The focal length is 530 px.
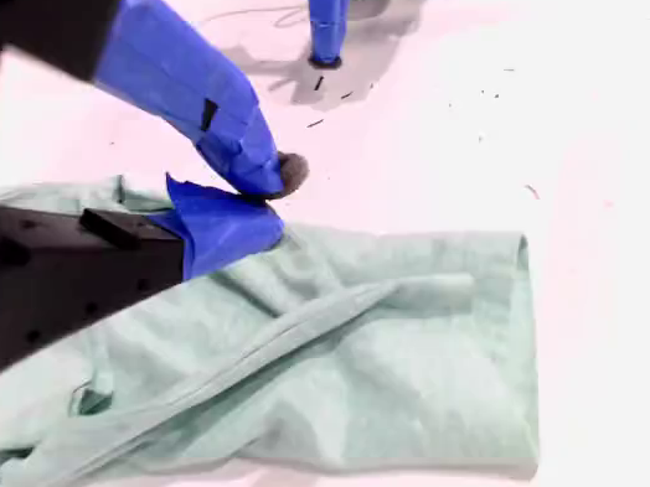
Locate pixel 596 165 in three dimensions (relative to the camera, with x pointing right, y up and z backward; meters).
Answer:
(0.118, 0.038, -0.235)

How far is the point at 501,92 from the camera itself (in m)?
0.274

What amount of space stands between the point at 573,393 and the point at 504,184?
3.94 inches

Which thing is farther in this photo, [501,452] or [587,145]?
[587,145]

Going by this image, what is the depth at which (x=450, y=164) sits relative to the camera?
0.823 ft

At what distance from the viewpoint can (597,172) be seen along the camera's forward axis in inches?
9.16

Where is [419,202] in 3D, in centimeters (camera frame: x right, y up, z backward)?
(4.3, 2.1, -24.0)

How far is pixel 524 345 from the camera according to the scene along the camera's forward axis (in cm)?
18.9

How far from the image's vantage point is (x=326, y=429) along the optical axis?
18.4 cm

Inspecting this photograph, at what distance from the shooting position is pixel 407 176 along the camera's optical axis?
0.252 meters

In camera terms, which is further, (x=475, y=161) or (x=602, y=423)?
(x=475, y=161)

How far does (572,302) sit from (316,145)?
0.484ft

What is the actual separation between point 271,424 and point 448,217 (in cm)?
11.7

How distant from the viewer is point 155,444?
0.638 ft

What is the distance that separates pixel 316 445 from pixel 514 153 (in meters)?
0.164

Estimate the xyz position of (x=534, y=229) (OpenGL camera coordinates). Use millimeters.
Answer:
(86, 6, -220)

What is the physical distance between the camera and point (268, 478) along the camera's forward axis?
0.187 meters

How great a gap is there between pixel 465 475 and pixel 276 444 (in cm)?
6.3

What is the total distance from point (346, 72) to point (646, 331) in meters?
0.215

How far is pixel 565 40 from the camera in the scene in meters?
0.289
